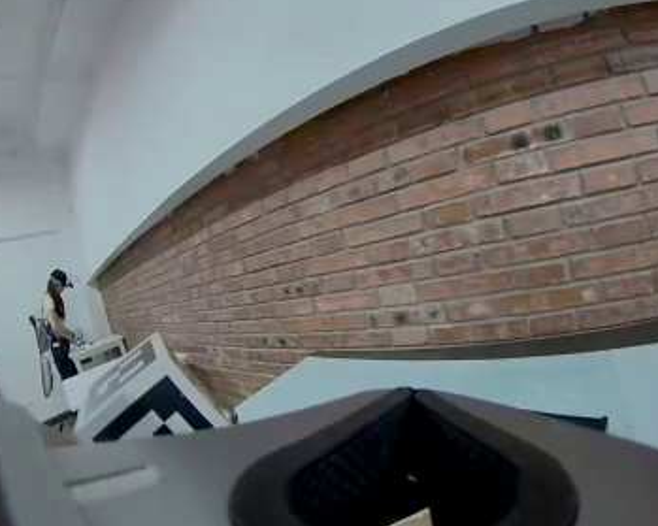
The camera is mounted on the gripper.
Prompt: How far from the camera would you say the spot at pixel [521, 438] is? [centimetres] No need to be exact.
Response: About 6 cm.

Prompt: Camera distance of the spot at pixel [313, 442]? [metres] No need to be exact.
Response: About 0.07 m.

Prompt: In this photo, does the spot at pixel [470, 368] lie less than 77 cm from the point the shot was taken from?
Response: Yes

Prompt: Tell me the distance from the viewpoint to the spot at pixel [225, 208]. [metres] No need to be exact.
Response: Approximately 1.12 m.

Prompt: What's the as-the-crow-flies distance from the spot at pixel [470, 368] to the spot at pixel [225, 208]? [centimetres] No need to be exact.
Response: It's about 101 cm.

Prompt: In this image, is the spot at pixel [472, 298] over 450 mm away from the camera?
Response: Yes

